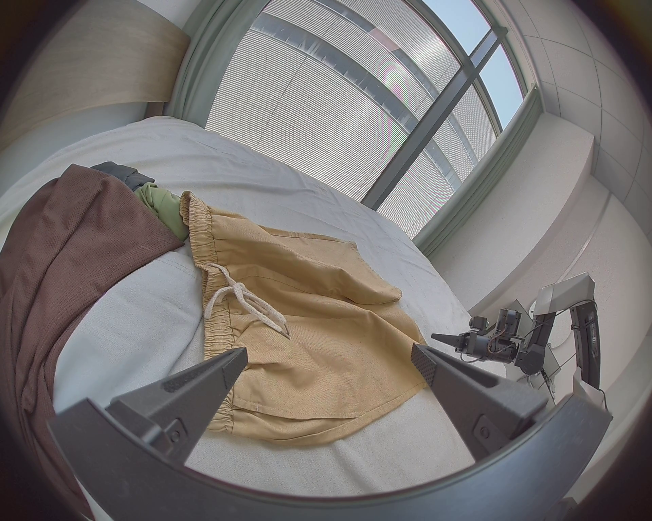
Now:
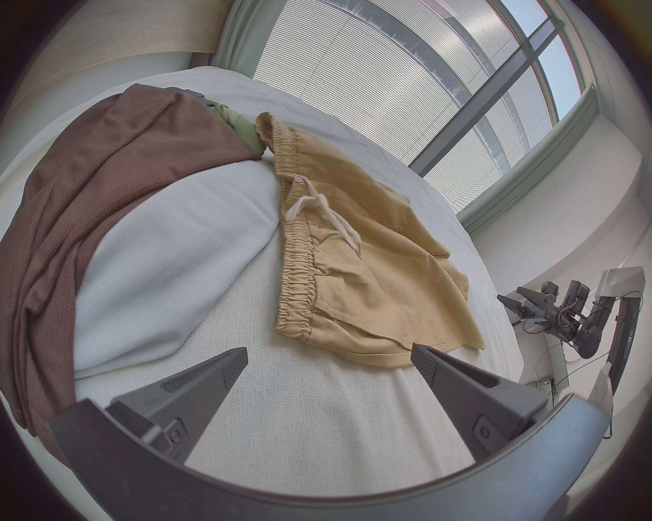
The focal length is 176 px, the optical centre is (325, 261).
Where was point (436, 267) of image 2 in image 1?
[379, 322]
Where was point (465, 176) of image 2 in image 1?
[417, 202]
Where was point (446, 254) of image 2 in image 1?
[395, 298]
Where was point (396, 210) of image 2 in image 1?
[327, 275]
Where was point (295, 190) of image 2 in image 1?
[213, 282]
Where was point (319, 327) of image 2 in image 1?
[241, 421]
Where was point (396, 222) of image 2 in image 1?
[330, 285]
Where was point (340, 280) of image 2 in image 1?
[260, 372]
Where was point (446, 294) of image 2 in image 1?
[394, 346]
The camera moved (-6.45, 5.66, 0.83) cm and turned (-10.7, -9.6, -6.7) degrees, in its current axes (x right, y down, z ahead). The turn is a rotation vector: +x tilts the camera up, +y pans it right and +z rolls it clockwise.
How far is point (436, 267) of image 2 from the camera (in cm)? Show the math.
In image 1: (379, 322)
Lens distortion: too large to triangulate
Depth by eye ≈ 28.4 cm
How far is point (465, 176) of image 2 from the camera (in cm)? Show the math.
In image 1: (417, 202)
Lens distortion: too large to triangulate
Depth by eye ≈ 121.8 cm
